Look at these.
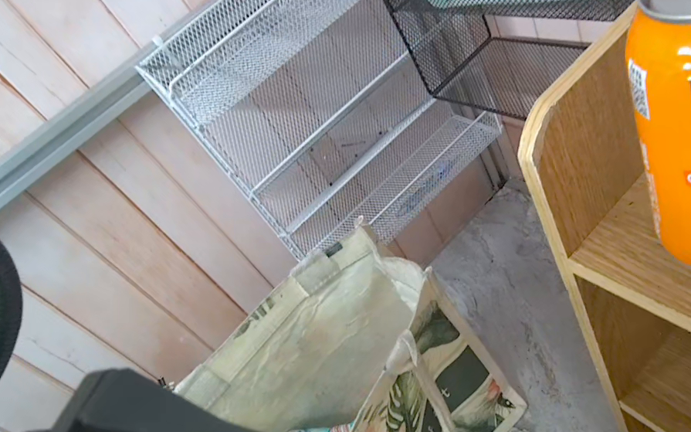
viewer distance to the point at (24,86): 610 mm.
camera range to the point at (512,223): 779 mm.
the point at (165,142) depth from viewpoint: 680 mm.
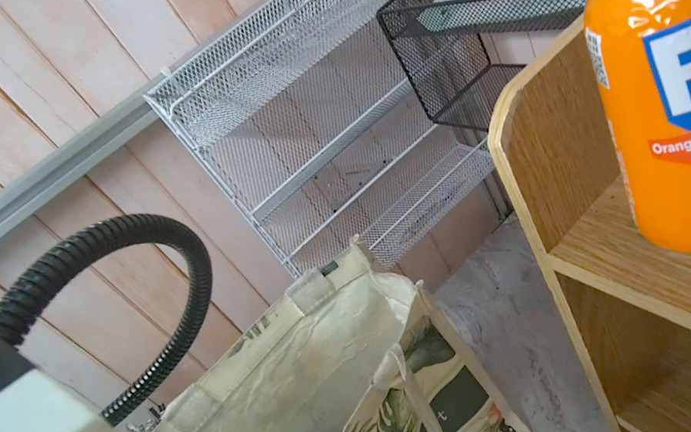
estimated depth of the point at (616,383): 310 mm.
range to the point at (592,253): 237 mm.
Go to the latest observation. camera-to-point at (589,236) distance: 245 mm.
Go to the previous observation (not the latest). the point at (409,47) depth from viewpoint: 605 mm.
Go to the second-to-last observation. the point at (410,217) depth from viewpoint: 708 mm.
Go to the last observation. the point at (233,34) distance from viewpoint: 650 mm.
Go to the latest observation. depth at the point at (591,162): 254 mm.
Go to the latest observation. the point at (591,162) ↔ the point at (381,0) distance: 401 mm.
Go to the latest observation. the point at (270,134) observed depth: 682 mm.
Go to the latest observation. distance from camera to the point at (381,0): 597 mm.
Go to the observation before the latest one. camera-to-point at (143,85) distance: 622 mm.
